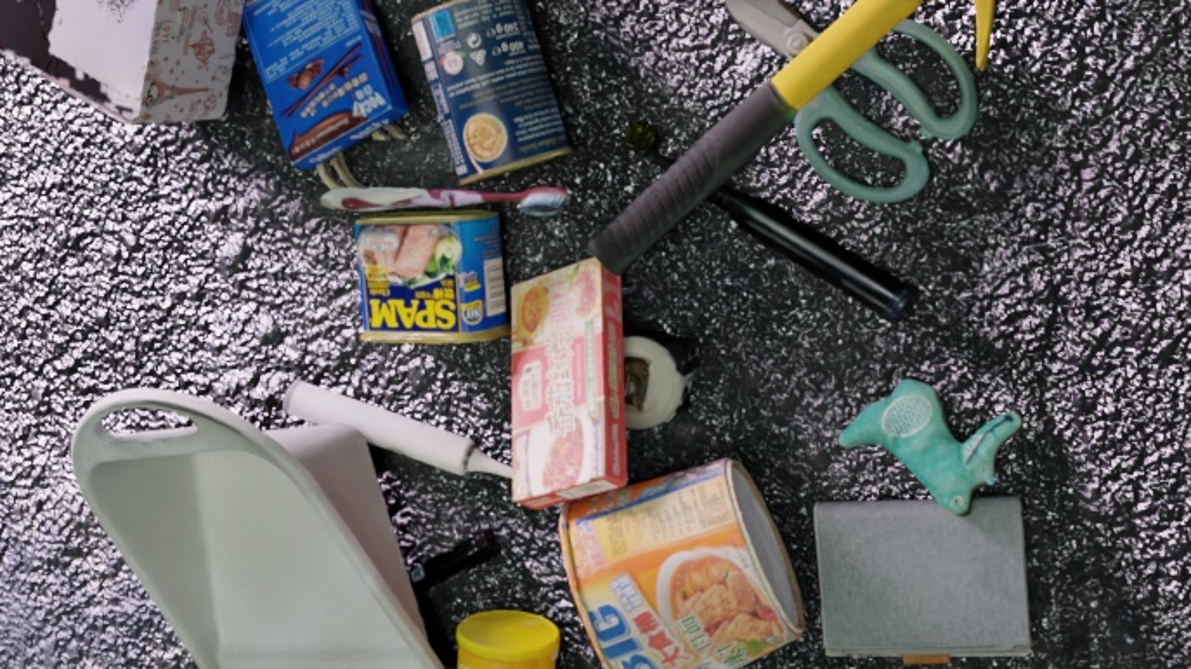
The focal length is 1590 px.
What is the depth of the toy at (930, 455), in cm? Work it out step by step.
Edges: (867, 405), (994, 482)
True span ≈ 9.3 cm
Span in pixels = sqrt((994 - 867)^2 + (482 - 405)^2) = 149 px
Depth = focal length * true span / span in pixels = 1590 * 9.3 / 149 = 99.2 cm
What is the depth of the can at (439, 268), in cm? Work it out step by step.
Edges: (357, 276), (505, 276)
True span ≈ 9.9 cm
Span in pixels = 505 - 357 = 148 px
Depth = focal length * true span / span in pixels = 1590 * 9.9 / 148 = 106.4 cm
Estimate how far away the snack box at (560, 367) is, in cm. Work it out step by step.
Edges: (563, 267), (571, 499)
True span ≈ 14.9 cm
Span in pixels = sqrt((571 - 563)^2 + (499 - 267)^2) = 232 px
Depth = focal length * true span / span in pixels = 1590 * 14.9 / 232 = 102.1 cm
